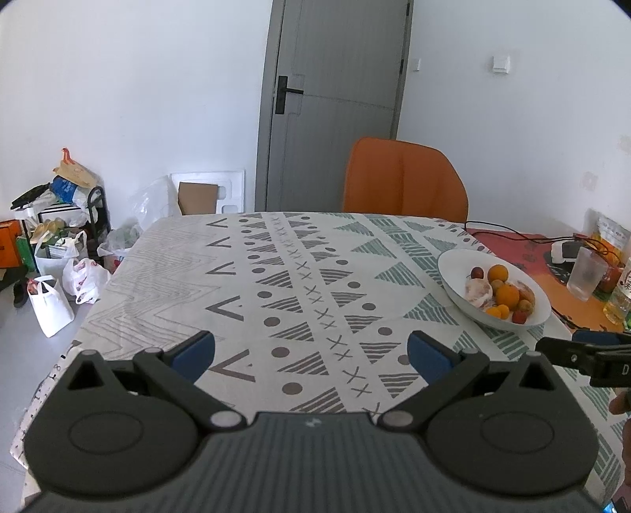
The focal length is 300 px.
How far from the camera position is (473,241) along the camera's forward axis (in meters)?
0.579

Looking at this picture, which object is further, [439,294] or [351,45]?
[351,45]

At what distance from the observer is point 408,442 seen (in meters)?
0.050

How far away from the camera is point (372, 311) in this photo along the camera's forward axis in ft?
1.193

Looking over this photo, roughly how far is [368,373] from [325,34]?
71.24 inches

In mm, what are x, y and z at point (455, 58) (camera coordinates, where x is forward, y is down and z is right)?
(1105, -1058, 733)

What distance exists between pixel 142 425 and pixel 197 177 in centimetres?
177.4

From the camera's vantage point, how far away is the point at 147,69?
120.9 centimetres

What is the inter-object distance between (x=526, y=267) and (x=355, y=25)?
66.08 inches

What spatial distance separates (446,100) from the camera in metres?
1.257

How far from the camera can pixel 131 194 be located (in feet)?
5.073

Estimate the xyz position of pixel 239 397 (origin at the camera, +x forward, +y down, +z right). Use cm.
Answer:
(23.5, 11.8, -6.5)

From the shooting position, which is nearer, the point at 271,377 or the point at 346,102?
the point at 271,377

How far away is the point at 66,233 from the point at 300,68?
5.475 ft

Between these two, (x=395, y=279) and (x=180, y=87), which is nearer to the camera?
(x=395, y=279)

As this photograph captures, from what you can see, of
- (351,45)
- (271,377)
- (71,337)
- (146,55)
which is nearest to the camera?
(271,377)

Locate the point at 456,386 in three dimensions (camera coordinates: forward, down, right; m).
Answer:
(0.071, 0.035, 0.040)

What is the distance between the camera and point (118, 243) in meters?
1.393

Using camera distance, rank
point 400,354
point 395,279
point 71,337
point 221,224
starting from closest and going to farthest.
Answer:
point 400,354 < point 395,279 < point 221,224 < point 71,337

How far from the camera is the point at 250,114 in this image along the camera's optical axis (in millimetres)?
1522

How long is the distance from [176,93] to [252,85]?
44.7cm

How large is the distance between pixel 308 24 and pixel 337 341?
1770 millimetres

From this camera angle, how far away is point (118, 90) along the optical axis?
1.212 meters
